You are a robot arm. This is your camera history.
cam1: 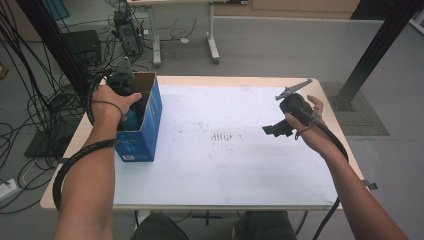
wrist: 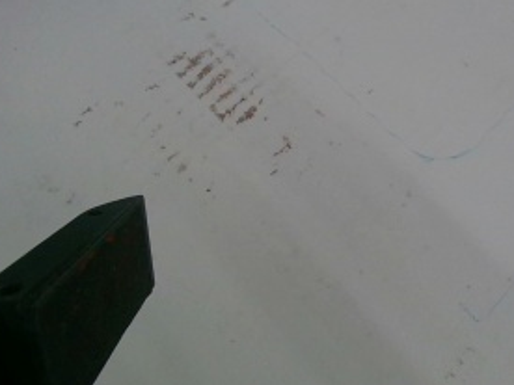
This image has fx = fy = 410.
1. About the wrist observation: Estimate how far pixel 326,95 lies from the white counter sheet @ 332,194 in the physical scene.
7.1 centimetres.
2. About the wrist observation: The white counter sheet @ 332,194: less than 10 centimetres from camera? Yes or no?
No.
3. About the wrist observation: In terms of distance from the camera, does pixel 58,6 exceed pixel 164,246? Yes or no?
Yes.
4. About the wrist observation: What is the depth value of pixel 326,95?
27.2 centimetres.
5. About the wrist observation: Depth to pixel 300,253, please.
23.9 centimetres.
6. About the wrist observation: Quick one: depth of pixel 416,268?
23.1 centimetres.
